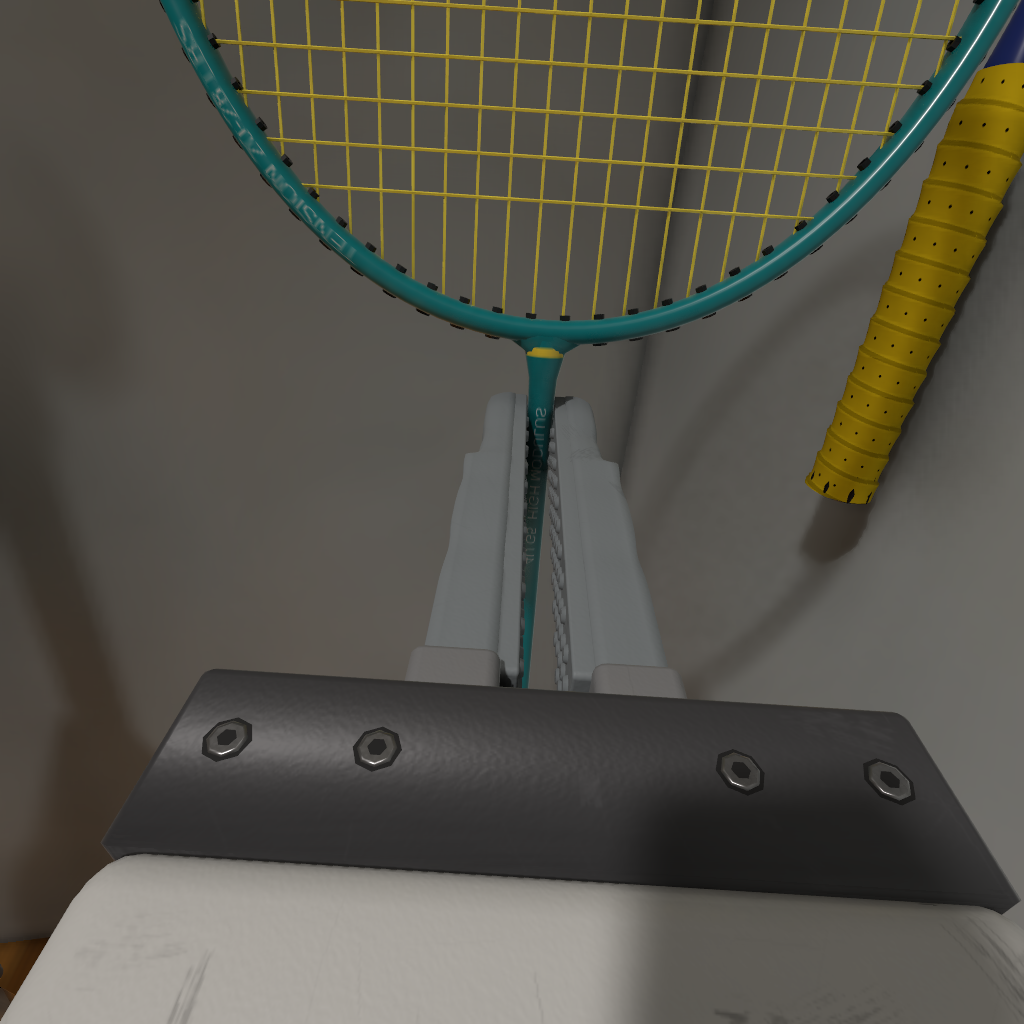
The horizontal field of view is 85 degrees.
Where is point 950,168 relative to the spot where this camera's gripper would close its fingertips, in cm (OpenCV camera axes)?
(16.5, -10.8, 5.4)

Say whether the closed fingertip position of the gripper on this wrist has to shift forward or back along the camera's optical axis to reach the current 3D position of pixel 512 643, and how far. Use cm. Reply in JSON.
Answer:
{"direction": "back", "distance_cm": 8.3}

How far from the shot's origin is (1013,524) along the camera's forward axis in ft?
0.785

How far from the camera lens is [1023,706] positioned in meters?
0.235

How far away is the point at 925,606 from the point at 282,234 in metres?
0.546

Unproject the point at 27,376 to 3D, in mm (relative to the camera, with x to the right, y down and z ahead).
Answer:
(-442, -124, 510)

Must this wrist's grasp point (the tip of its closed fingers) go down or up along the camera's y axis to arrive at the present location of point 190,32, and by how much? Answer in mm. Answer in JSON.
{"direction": "up", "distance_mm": 77}

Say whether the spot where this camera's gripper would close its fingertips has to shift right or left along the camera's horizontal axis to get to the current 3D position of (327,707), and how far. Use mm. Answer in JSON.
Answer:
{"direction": "left", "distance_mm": 28}

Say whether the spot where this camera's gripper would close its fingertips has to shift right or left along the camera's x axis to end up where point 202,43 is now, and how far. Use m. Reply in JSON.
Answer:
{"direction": "left", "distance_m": 0.076}

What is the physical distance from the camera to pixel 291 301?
0.519 m

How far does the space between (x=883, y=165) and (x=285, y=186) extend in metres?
0.138

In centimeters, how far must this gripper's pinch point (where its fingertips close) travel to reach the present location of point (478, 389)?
43.6

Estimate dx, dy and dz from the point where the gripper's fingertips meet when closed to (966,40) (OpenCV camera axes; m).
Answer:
(0.090, -0.074, -0.046)

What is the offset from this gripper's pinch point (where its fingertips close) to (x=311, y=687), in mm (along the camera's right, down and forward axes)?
(-30, 47, -104)

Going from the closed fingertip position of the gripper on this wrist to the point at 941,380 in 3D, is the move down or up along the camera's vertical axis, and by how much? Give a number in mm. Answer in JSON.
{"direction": "up", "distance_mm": 37}

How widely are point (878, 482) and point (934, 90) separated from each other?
194 millimetres

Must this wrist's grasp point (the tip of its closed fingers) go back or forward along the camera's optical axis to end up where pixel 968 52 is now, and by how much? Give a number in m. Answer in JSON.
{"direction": "back", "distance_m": 0.047}

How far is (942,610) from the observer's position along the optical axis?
0.887ft

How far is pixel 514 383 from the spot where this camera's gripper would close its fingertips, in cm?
44.0

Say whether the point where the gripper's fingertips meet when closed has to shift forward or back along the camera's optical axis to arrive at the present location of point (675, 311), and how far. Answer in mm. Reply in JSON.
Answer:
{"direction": "back", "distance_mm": 27}
